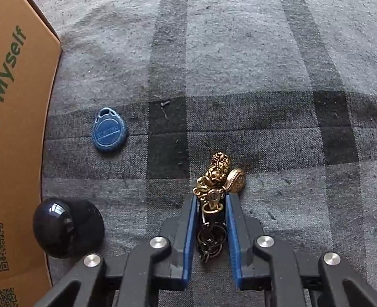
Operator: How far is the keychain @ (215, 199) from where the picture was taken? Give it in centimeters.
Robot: 12.4
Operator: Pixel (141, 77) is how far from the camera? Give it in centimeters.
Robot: 15.6
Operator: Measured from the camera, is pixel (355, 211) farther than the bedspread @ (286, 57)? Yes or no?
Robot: no
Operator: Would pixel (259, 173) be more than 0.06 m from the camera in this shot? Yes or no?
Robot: yes
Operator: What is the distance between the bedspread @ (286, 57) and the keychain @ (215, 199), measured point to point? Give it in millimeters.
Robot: 117
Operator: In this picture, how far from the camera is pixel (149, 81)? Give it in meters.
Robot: 0.154
